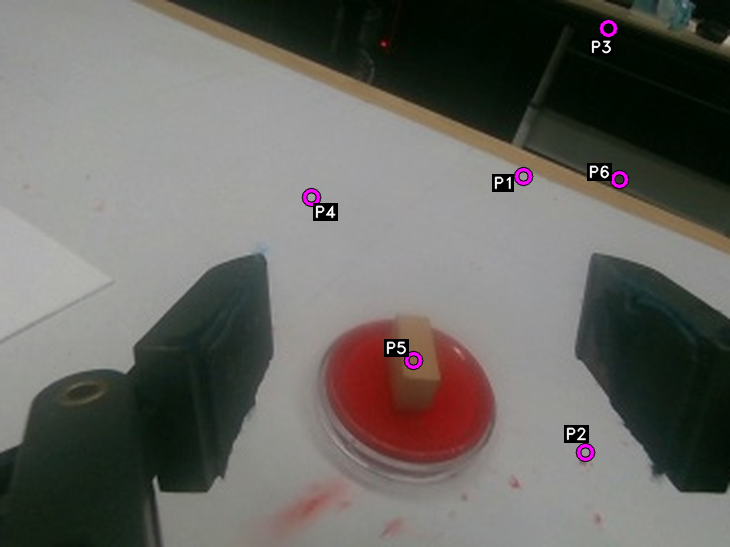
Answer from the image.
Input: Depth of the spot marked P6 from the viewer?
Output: 160.8 cm
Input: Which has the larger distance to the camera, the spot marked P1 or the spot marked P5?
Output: the spot marked P1
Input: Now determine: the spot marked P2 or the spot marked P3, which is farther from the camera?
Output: the spot marked P3
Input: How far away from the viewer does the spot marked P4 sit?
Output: 34.6 cm
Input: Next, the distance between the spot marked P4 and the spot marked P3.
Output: 108.1 cm
